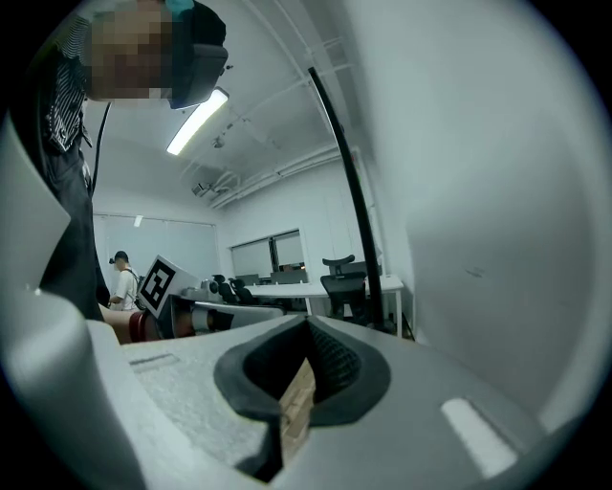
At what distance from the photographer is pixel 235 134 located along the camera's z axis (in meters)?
2.039

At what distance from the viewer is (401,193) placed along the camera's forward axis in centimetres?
127.8

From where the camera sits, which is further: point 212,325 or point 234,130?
point 234,130

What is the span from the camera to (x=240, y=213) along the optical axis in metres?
3.053

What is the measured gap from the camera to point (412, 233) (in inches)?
46.66

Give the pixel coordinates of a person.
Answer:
[122, 278]

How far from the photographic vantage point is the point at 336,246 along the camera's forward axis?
2.361 m

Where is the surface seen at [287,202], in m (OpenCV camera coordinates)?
(-0.416, -0.797, 2.635)

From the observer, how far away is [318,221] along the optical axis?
2.442 m

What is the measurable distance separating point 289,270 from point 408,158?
241.0 cm

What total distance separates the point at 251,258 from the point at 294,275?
1.144 meters

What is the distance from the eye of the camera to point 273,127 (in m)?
2.077

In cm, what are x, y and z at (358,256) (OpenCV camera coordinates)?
(77.8, 18.0, 224.1)

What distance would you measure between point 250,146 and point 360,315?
11.032 feet

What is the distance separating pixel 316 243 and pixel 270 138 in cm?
215.1

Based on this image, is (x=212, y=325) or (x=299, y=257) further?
(x=299, y=257)

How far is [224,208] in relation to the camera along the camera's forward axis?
3253 millimetres
